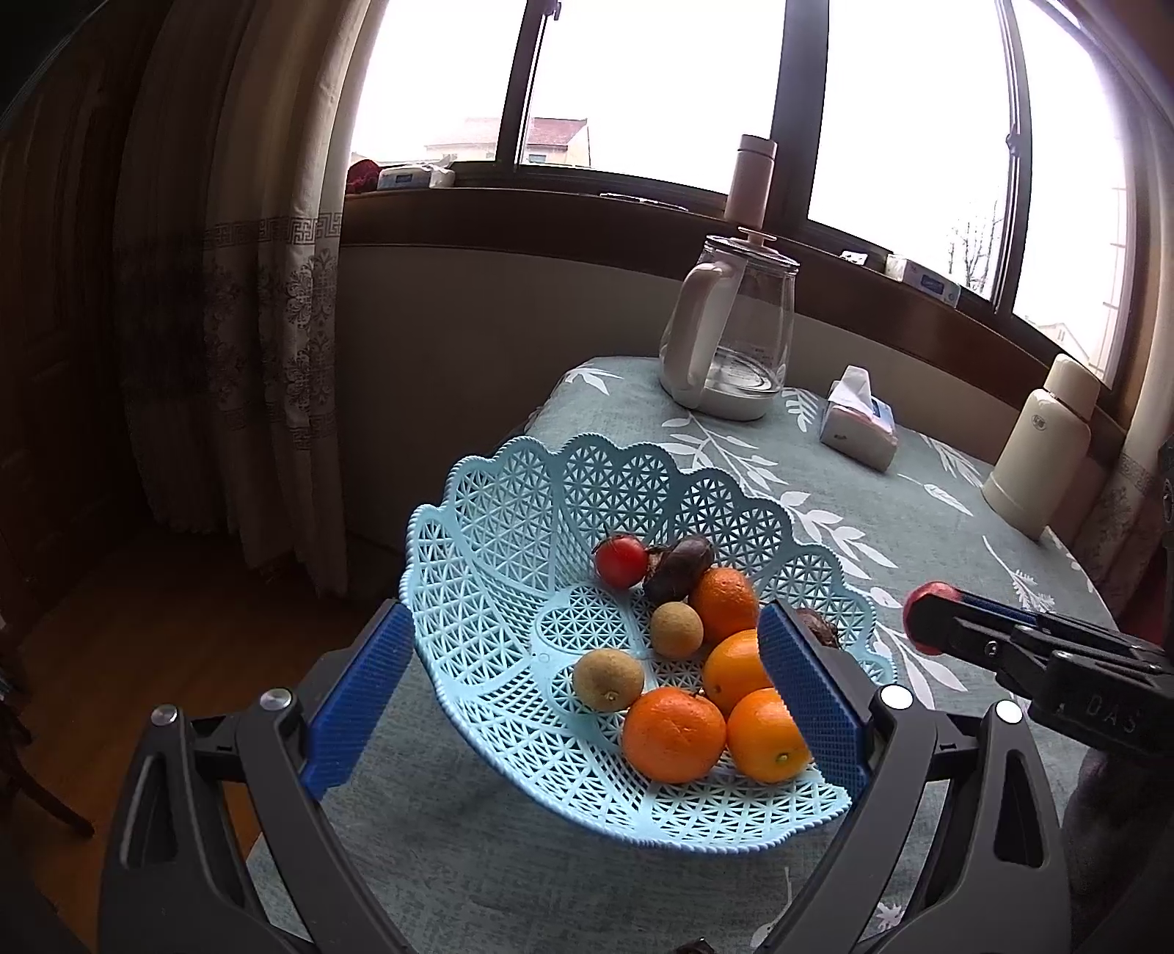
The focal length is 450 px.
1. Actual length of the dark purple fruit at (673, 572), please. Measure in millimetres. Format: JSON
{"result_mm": 36}
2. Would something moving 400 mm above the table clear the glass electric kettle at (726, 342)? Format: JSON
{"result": true}
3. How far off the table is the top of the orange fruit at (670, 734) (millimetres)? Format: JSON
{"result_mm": 36}
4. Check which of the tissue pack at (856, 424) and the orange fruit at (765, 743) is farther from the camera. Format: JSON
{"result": "tissue pack"}
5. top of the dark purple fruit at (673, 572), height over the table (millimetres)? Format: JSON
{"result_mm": 36}
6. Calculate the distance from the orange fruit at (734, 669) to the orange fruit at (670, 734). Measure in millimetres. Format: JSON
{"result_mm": 48}
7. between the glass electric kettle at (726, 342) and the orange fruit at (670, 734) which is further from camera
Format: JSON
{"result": "glass electric kettle"}
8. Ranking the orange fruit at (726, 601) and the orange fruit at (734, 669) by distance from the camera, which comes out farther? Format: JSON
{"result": "orange fruit at (726, 601)"}
